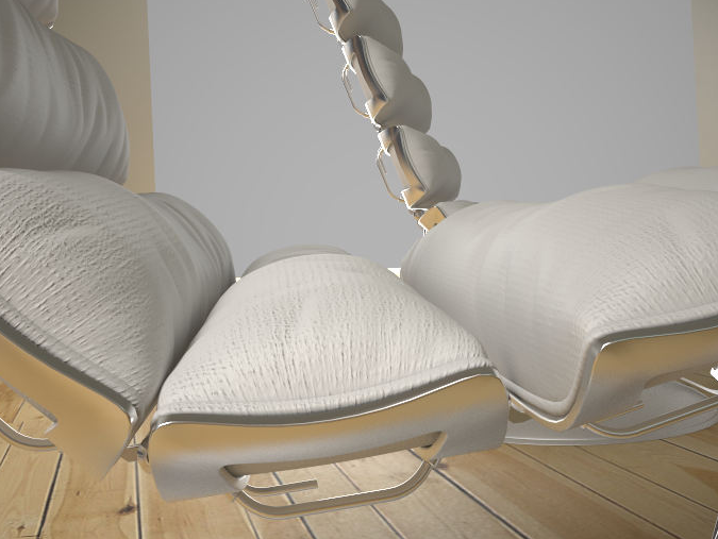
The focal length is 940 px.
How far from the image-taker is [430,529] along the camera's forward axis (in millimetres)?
1127

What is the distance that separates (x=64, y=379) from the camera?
31cm

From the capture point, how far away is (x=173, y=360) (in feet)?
1.27

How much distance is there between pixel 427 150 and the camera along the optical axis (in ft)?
5.00

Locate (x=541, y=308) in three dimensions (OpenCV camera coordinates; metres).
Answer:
(0.08, 0.02, 0.39)

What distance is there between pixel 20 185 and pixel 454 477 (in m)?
1.08

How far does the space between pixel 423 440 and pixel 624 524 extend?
83 centimetres

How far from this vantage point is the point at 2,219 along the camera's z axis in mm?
327

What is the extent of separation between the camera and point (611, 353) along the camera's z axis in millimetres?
328

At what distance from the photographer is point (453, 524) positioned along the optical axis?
114cm

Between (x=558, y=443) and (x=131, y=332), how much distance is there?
49.2 inches

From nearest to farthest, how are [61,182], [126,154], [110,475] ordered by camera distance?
[61,182], [126,154], [110,475]

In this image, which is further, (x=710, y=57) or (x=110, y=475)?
(x=710, y=57)

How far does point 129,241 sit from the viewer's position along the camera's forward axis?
1.22 ft

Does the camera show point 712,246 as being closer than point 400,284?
Yes

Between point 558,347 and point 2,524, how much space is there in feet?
3.50

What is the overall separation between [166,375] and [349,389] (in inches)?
2.9

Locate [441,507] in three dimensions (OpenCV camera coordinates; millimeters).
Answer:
(105, 299, 1209)

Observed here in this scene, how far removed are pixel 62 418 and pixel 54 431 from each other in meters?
0.01

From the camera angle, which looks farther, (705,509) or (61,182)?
(705,509)

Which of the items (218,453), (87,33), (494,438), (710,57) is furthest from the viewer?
(710,57)

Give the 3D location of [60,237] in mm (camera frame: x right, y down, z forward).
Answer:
(-105, -11, 336)

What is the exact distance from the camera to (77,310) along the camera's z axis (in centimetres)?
33
